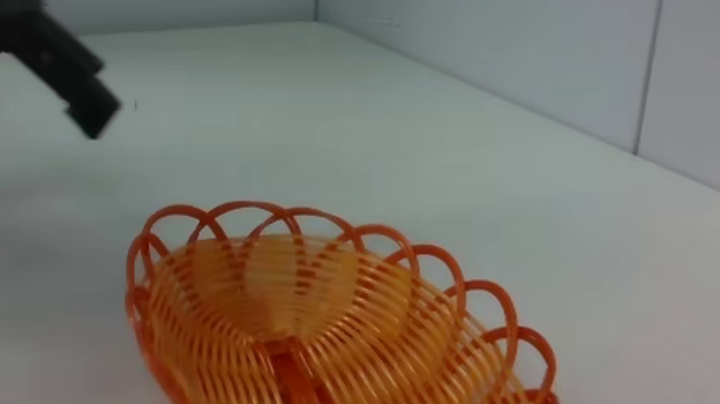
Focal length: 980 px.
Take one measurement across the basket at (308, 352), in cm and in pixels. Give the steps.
Actual size ≈ 13.0 cm
Opposite edges: (137, 337), (542, 337)
Size in the image = 542 − 137 = 405 px
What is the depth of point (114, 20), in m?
0.87
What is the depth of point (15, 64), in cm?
76.2
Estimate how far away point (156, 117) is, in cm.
64.3
